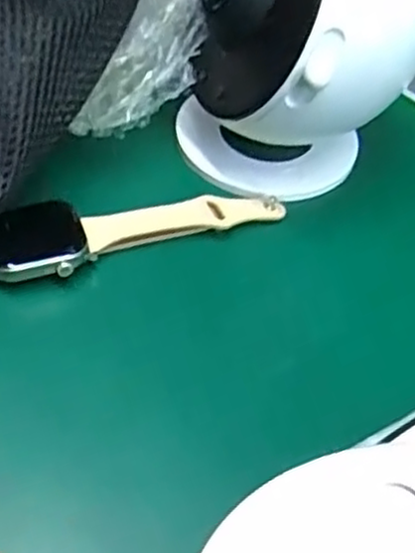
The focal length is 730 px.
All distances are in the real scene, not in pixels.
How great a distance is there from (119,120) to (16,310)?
0.300 ft

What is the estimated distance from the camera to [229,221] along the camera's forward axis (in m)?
0.314

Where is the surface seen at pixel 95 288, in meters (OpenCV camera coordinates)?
(-0.046, 0.005, 0.297)

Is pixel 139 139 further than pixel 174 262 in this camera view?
Yes

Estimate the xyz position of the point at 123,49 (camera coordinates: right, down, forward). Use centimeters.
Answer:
(-3.7, -9.8, 32.3)

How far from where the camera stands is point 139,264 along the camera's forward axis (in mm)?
304

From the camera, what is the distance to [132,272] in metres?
0.303

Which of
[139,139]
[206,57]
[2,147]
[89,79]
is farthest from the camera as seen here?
[139,139]

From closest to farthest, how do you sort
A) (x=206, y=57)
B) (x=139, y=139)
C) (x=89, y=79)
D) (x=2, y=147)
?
(x=2, y=147), (x=89, y=79), (x=206, y=57), (x=139, y=139)

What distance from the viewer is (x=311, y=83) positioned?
0.269 meters

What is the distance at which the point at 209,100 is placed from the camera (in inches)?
12.42

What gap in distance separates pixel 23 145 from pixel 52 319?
0.228 feet

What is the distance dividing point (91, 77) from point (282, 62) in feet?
0.242

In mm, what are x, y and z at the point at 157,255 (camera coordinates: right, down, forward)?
(-21, -9, 307)

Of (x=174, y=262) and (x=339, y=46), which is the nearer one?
(x=339, y=46)

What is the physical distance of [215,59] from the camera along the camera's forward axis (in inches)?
12.55

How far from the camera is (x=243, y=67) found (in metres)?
0.301

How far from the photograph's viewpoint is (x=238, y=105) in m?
0.299

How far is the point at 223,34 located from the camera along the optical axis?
31.5 cm

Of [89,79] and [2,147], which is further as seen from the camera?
[89,79]

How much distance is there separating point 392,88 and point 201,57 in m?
0.080

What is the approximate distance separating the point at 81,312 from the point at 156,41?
0.410 ft

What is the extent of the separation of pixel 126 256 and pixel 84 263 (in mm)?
20
